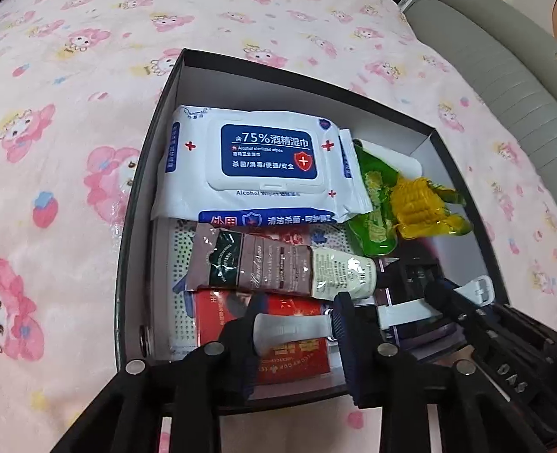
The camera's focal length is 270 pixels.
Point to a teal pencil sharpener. No teal pencil sharpener visible
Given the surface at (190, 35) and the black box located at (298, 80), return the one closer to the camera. The black box located at (298, 80)
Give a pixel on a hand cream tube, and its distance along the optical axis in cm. (273, 267), 16.6 centimeters
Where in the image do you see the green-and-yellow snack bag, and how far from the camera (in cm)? (403, 204), 22.2 centimeters
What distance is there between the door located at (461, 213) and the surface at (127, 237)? No door visible
